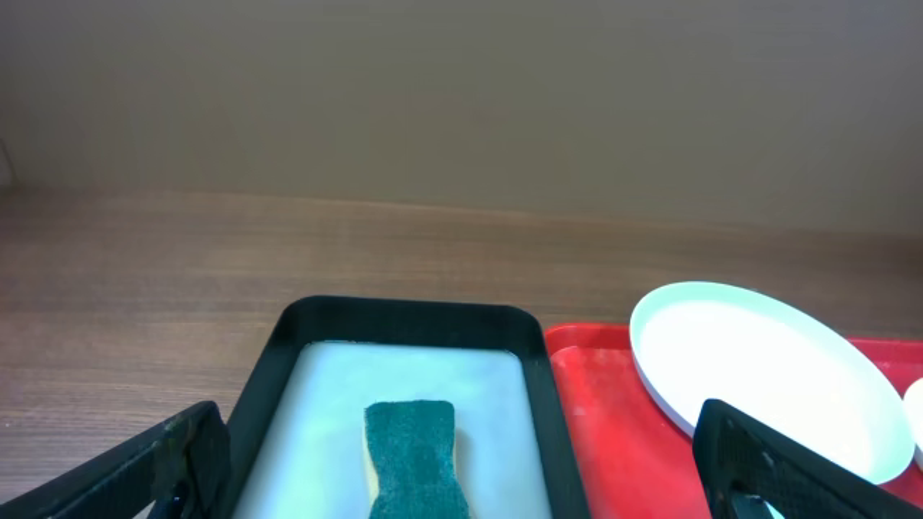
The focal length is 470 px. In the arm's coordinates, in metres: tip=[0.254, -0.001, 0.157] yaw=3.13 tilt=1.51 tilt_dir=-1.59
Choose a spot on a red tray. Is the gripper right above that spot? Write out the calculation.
Red tray: pixel (632, 449)
Where the gripper would land: below the image
Gap right in the image ≈ 0.124 m
Gap up in the image ≈ 0.133 m
Image right, in the arm's axes = (cos(yaw), sin(yaw)) = (cos(3.13), sin(3.13)) = (-1.000, 0.012)
Image up, in the arm's axes = (-sin(yaw), cos(yaw)) = (-0.012, -1.000)
Move = gap right · image right + gap up · image up = 0.124 · (-1.000, 0.012) + 0.133 · (-0.012, -1.000) = (-0.126, -0.132) m
Goal = tip + move = (0.254, -0.001) + (-0.126, -0.132) = (0.128, -0.133) m
Length of the move = √((-0.126)² + (-0.132)²) = 0.182 m
Lined up (within 0.02 m)? 0.182 ≥ 0.02, so no
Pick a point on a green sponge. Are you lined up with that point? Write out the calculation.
Green sponge: pixel (408, 426)
Where the gripper would land: below the image
Gap right in the image ≈ -0.017 m
Gap up in the image ≈ 0.117 m
Image right, in the arm's axes = (cos(yaw), sin(yaw)) = (cos(3.13), sin(3.13)) = (-1.000, 0.012)
Image up, in the arm's axes = (-sin(yaw), cos(yaw)) = (-0.012, -1.000)
Move = gap right · image right + gap up · image up = -0.017 · (-1.000, 0.012) + 0.117 · (-0.012, -1.000) = (0.016, -0.117) m
Goal = tip + move = (0.254, -0.001) + (0.016, -0.117) = (0.270, -0.118) m
Length of the move = √(0.016² + (-0.117)²) = 0.118 m
Lined up (within 0.02 m)? 0.118 ≥ 0.02, so no
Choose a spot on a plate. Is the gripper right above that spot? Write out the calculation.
Plate: pixel (729, 346)
Where the gripper would land: below the image
Gap right in the image ≈ 0.233 m
Gap up in the image ≈ 0.232 m
Image right, in the arm's axes = (cos(yaw), sin(yaw)) = (cos(3.13), sin(3.13)) = (-1.000, 0.012)
Image up, in the arm's axes = (-sin(yaw), cos(yaw)) = (-0.012, -1.000)
Move = gap right · image right + gap up · image up = 0.233 · (-1.000, 0.012) + 0.232 · (-0.012, -1.000) = (-0.236, -0.229) m
Goal = tip + move = (0.254, -0.001) + (-0.236, -0.229) = (0.018, -0.230) m
Length of the move = √((-0.236)² + (-0.229)²) = 0.329 m
Lined up (within 0.02 m)? 0.329 ≥ 0.02, so no
